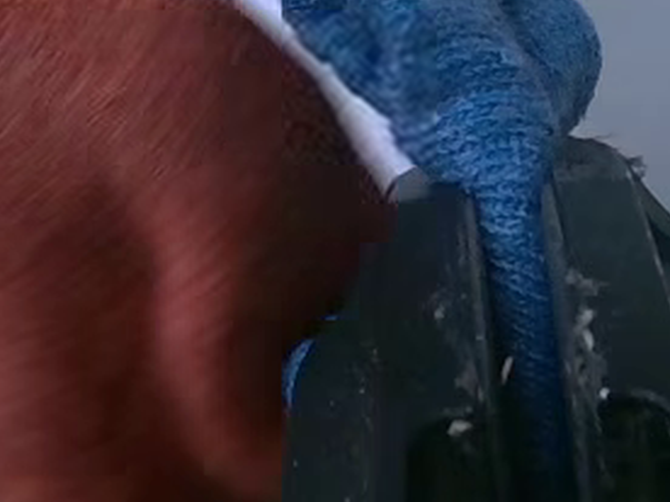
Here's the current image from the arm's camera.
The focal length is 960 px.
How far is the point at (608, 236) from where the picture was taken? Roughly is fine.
8 cm
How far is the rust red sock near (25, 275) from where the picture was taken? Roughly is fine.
11 cm
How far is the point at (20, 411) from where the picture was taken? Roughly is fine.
12 cm
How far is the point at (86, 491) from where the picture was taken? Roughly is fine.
12 cm
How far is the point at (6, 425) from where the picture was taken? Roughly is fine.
12 cm
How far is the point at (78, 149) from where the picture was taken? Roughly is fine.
11 cm
